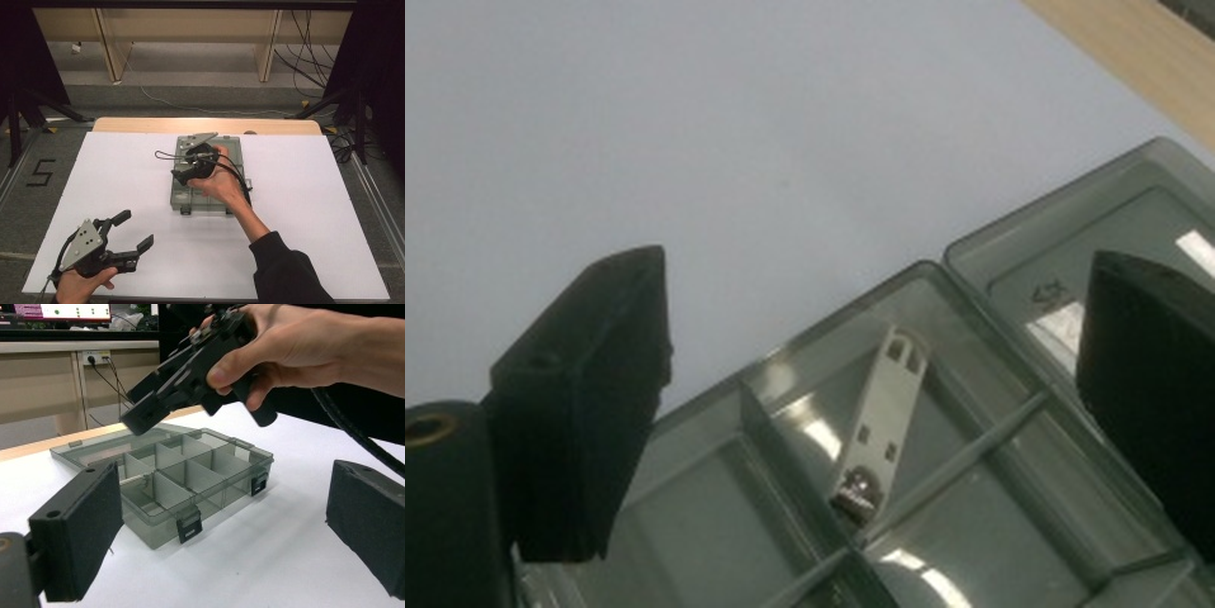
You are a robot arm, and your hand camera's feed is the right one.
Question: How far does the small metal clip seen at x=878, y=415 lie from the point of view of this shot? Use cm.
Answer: It's roughly 17.9 cm from the lens.

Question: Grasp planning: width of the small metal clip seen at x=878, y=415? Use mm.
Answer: That'd be about 13 mm.

